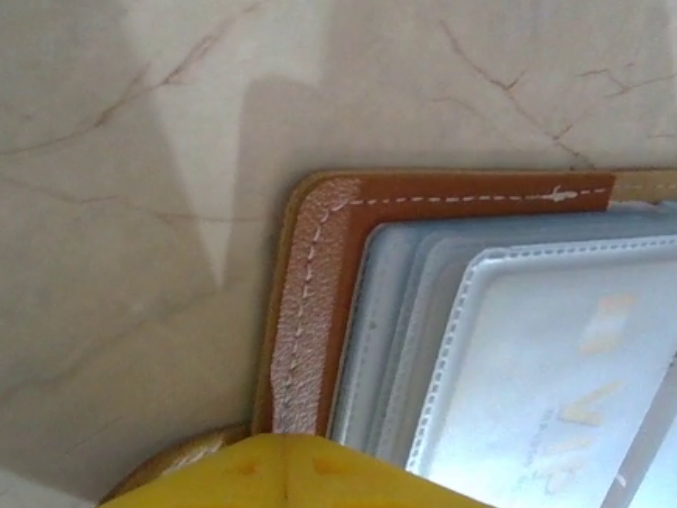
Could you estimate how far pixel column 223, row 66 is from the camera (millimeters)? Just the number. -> 68
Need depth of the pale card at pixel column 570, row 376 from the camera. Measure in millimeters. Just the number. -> 105
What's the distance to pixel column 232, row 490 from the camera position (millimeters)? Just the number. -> 72
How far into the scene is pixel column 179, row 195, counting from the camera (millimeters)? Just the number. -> 72
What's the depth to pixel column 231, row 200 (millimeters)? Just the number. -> 76
